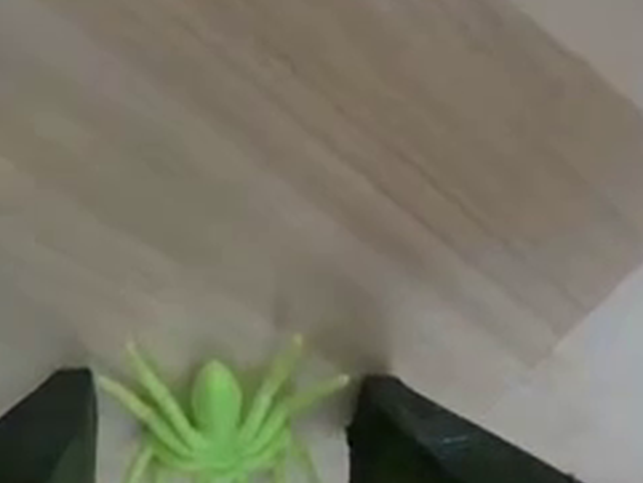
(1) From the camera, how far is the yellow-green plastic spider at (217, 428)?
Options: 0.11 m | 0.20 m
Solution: 0.11 m
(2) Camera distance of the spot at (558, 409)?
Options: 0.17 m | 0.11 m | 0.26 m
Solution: 0.11 m
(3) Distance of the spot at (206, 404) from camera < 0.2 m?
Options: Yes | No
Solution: Yes
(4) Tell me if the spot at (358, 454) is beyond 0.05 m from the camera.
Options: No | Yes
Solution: Yes
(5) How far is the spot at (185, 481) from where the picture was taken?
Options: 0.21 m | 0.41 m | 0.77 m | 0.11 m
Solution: 0.11 m
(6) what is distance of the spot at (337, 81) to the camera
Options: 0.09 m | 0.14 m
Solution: 0.09 m
